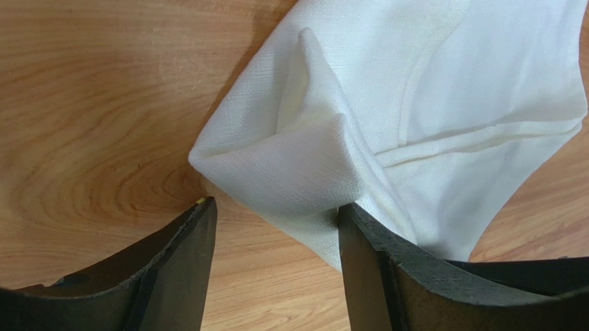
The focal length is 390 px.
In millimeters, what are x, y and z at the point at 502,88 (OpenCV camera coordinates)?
(127, -48, 239)

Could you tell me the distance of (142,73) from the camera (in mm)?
120

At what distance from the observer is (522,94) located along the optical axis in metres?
0.256

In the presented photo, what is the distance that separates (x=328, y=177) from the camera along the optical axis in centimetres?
13.9

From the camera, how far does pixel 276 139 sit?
5.38 inches

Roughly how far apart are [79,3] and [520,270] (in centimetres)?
22.1

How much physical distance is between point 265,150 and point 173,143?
3.3 cm

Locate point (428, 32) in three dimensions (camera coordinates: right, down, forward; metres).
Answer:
(0.063, -0.063, 0.183)

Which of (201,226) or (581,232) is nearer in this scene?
(201,226)

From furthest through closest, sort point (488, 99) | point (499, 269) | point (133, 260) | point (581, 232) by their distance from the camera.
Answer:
point (581, 232)
point (488, 99)
point (499, 269)
point (133, 260)

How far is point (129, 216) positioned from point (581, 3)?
0.997 ft

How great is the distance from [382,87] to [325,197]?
0.223 feet

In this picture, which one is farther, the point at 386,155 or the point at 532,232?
the point at 532,232

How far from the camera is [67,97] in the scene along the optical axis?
110mm

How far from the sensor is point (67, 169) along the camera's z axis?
0.117m

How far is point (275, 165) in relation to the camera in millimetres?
137

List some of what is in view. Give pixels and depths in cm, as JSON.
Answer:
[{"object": "large cream-white square cloth napkin", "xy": [437, 66], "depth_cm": 20.0}]

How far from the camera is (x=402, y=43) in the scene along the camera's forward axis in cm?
17.7
